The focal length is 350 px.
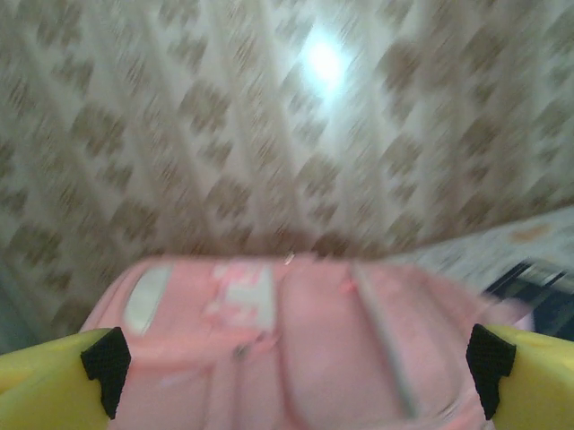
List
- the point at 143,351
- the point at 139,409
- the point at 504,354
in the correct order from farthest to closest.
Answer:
1. the point at 143,351
2. the point at 139,409
3. the point at 504,354

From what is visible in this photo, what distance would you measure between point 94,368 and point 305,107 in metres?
0.467

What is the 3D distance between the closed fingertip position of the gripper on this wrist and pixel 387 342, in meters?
0.256

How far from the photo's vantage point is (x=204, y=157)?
0.500 metres

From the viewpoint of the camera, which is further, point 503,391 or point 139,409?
point 139,409

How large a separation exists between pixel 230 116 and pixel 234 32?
10.6 cm

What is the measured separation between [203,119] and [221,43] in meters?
0.100

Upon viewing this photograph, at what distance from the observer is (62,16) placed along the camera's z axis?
403mm

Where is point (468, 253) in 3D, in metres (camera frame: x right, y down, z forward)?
(0.290, 0.062, 0.564)

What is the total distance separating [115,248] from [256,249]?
216mm

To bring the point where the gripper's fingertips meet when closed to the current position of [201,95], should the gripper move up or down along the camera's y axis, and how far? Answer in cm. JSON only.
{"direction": "up", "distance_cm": 19.6}

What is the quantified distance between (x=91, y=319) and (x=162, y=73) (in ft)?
1.009

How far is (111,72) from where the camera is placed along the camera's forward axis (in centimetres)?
43.5

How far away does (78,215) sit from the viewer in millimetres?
494

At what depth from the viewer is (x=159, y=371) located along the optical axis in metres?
0.308

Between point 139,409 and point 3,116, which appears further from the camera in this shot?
point 3,116

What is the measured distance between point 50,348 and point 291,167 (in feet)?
1.539

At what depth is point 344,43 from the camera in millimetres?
479

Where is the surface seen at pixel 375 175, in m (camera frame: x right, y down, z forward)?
(0.138, -0.066, 0.567)

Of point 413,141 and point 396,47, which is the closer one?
point 396,47

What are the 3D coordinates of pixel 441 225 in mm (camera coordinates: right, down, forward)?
(276, 18, 633)

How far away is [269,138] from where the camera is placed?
0.509 metres

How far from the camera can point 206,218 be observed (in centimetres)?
53.6

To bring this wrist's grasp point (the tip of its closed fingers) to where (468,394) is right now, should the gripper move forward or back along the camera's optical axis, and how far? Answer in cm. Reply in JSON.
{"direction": "forward", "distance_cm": 18.2}

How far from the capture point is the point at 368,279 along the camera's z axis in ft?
1.343

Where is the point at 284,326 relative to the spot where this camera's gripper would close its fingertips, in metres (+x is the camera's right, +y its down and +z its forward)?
(-0.007, 0.079, 0.264)

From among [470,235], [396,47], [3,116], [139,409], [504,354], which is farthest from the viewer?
[470,235]
